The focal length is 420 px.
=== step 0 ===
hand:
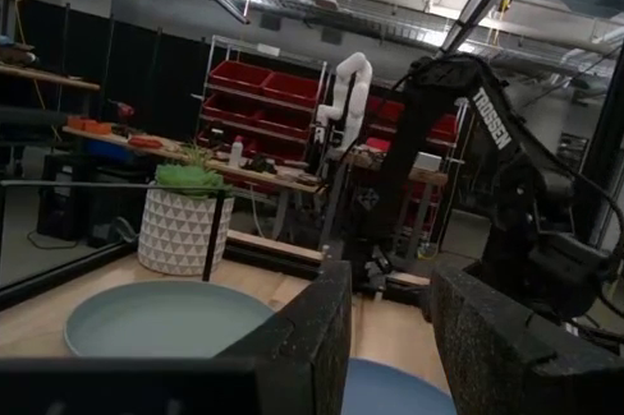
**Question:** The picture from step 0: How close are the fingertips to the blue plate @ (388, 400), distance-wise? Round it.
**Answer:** It measures 28cm.

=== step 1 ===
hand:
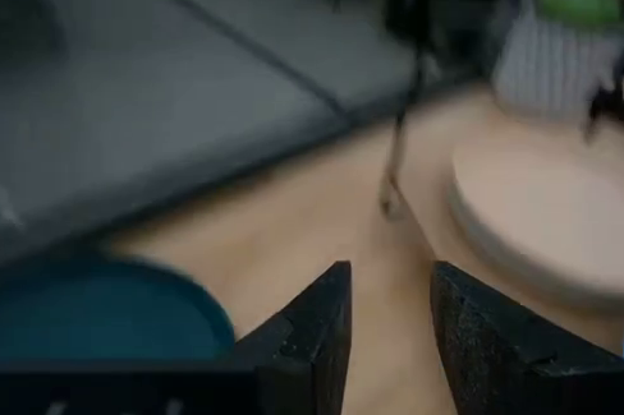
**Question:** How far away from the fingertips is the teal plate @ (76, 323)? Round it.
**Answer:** 25cm in a straight line.

